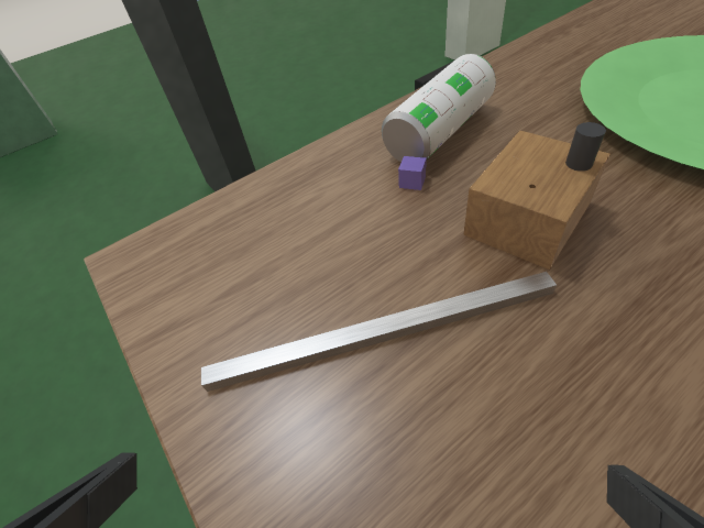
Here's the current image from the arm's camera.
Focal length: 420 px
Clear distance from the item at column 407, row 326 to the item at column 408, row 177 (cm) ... 12.4 cm
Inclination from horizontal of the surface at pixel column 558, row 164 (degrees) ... 0°
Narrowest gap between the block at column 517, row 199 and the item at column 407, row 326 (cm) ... 1.1 cm
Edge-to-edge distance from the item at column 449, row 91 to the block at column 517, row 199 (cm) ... 6.4 cm
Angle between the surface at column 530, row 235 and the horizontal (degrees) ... 90°
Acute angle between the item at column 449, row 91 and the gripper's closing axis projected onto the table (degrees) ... 54°
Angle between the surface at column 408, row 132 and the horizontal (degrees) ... 90°
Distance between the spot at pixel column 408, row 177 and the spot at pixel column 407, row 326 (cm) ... 15.1 cm
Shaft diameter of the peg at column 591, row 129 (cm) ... 1.8 cm
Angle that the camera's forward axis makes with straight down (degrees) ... 42°
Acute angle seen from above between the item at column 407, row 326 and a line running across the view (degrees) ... 14°
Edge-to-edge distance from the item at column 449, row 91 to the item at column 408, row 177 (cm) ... 0.4 cm
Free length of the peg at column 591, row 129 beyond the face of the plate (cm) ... 2.7 cm
